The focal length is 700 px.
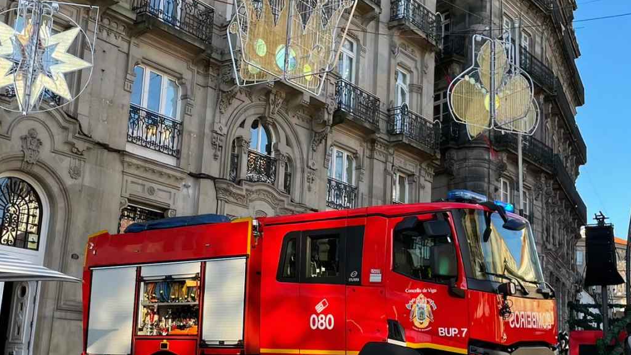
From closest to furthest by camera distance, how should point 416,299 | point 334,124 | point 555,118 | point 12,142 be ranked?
point 416,299, point 12,142, point 334,124, point 555,118

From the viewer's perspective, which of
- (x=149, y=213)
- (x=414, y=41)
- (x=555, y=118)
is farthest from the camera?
(x=555, y=118)

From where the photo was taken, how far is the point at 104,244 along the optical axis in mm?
12353

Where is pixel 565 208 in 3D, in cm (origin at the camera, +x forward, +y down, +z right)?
(4332, 192, 1514)

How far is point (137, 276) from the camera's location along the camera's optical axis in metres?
11.7

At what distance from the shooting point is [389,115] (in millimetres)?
26034

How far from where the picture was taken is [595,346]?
1941 centimetres

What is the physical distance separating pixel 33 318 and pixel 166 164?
504 cm

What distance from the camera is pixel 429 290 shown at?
8680 mm

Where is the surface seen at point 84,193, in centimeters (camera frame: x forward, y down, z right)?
(1604, 38, -533)

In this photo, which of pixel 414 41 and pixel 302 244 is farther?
pixel 414 41

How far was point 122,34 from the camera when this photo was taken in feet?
56.9

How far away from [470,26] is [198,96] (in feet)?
54.5

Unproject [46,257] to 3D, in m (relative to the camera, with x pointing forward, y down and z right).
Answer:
(15.47, 1.79, -6.02)

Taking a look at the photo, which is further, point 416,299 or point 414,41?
point 414,41

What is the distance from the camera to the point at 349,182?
2471 centimetres

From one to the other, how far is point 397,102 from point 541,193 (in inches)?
488

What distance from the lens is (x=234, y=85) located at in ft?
64.6

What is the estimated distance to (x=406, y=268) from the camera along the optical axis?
9.00m

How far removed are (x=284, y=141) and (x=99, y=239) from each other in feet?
33.6

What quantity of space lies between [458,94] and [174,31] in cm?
852

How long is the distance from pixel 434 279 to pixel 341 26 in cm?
1664

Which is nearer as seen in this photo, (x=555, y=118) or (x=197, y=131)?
(x=197, y=131)
